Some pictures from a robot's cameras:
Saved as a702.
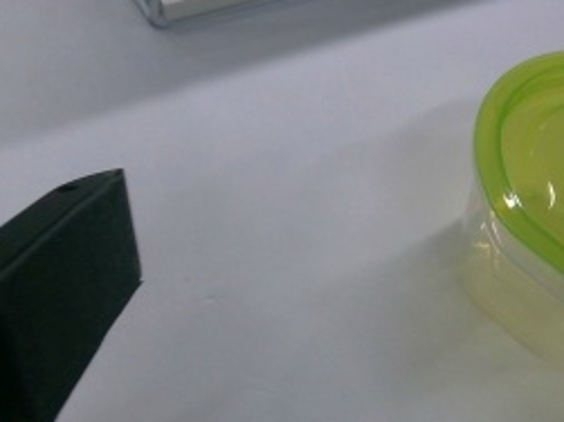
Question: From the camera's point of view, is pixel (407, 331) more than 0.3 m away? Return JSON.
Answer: {"result": false}

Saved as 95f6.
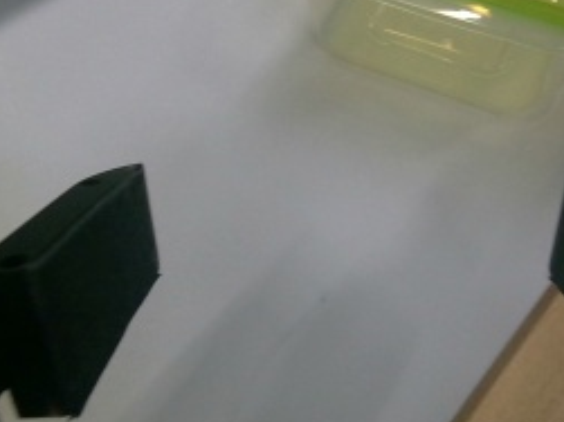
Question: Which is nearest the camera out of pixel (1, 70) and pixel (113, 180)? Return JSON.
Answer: {"result": "pixel (113, 180)"}

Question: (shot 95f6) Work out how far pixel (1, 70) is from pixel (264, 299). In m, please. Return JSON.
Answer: {"result_m": 0.129}

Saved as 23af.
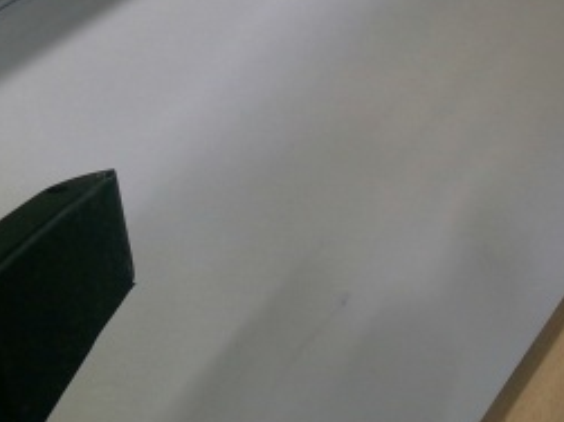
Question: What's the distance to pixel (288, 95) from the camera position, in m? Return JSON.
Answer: {"result_m": 0.176}

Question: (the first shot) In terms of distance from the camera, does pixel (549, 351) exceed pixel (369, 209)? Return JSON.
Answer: {"result": false}

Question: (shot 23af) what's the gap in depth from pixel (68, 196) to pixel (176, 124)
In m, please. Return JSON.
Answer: {"result_m": 0.090}

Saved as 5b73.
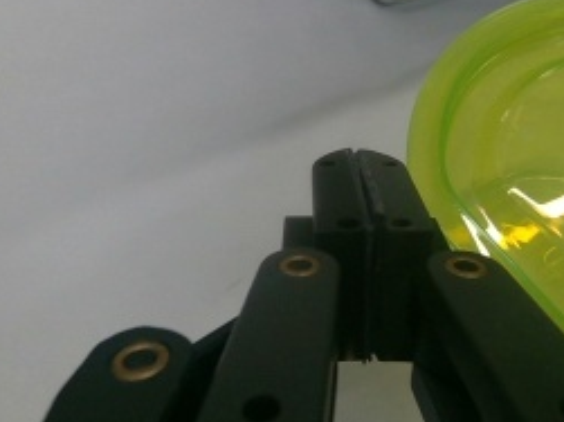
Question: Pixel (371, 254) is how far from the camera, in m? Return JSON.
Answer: {"result_m": 0.087}

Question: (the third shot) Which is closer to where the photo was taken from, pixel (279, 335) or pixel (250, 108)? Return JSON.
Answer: {"result": "pixel (279, 335)"}

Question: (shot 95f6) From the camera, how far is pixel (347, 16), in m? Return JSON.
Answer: {"result_m": 0.187}

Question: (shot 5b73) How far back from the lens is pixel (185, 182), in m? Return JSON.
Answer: {"result_m": 0.169}

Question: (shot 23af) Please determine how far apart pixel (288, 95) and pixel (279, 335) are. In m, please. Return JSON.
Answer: {"result_m": 0.088}

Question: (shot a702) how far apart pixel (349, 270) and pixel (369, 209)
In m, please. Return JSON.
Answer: {"result_m": 0.029}

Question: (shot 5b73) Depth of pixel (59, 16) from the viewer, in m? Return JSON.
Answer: {"result_m": 0.214}

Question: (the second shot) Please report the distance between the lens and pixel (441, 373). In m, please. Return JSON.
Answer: {"result_m": 0.124}

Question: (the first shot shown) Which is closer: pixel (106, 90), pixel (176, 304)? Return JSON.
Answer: {"result": "pixel (176, 304)"}

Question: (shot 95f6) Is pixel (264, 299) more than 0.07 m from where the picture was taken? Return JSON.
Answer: {"result": true}

